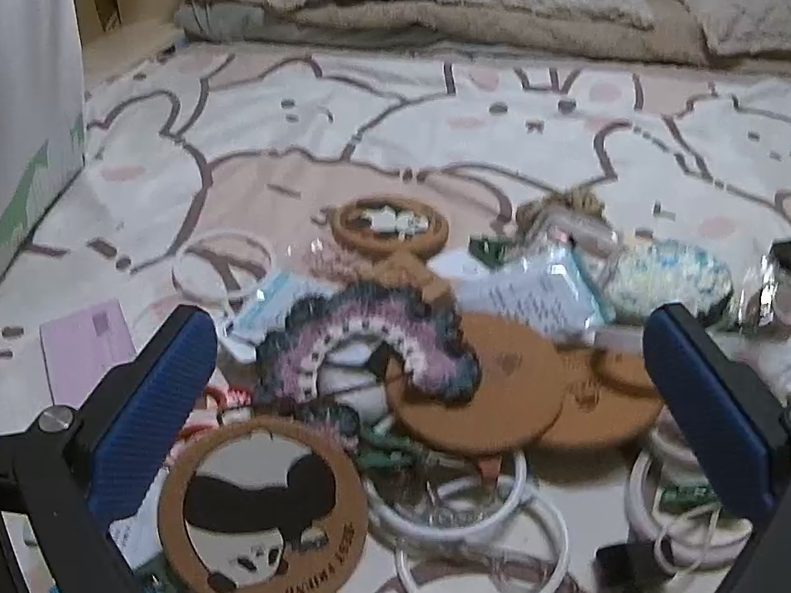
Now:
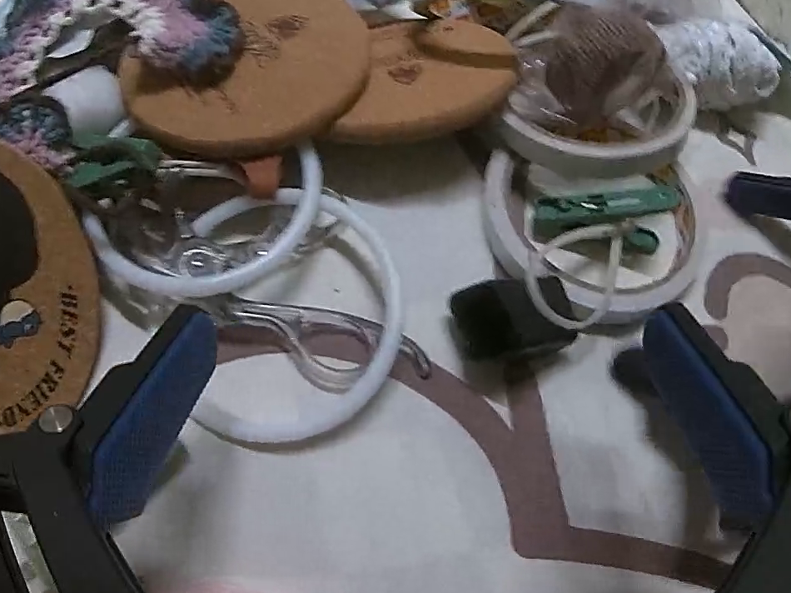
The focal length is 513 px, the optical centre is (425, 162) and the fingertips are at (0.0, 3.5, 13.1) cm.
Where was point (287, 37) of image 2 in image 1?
[509, 372]
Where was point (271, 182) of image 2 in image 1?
[494, 473]
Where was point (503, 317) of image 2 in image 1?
[627, 562]
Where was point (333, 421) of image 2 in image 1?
out of view
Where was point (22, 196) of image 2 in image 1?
[330, 470]
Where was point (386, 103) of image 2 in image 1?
[573, 425]
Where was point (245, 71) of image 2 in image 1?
[480, 396]
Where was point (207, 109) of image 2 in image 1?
[454, 421]
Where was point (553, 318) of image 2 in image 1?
[665, 567]
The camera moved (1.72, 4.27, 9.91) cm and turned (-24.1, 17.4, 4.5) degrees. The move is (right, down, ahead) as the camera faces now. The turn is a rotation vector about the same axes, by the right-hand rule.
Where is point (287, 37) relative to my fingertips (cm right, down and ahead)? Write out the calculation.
Match in image 1: (509, 372)
Lens distortion: too large to triangulate
Depth by eye ≈ 18.0 cm
Right of the camera ≈ -5.1 cm
Down from the camera ≈ -4.6 cm
From the fingertips = (right, down, depth) − fingertips = (-5.1, -4.6, 18.0) − (0.0, 3.5, 13.1) = (-5.1, -8.1, 4.9) cm
Would the fingertips close on that exact spot? no
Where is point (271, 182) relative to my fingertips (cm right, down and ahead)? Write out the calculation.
Match in image 1: (494, 473)
Lens distortion: too large to triangulate
Depth by eye ≈ 15.3 cm
Right of the camera ≈ -4.8 cm
Down from the camera ≈ 0.6 cm
From the fingertips = (right, down, depth) − fingertips = (-4.8, 0.6, 15.3) − (0.0, 3.5, 13.1) = (-4.8, -2.9, 2.2) cm
Would the fingertips close on that exact spot? no
